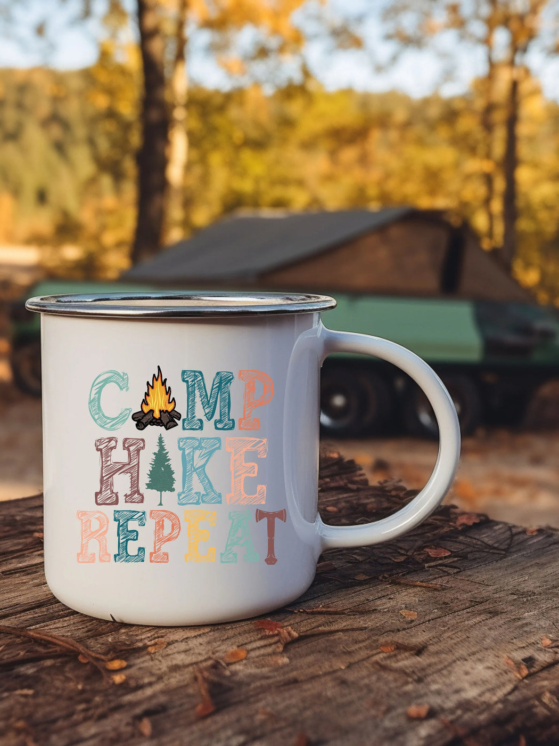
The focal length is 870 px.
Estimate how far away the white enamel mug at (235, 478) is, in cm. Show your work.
Endpoints: (44, 456), (459, 456)
True size ≈ 11.0 cm
Apparent size = 459 − 44 = 415 px
Distance = focal length × true size ÷ apparent size = 870 × 11.0 ÷ 415 = 23.1 cm
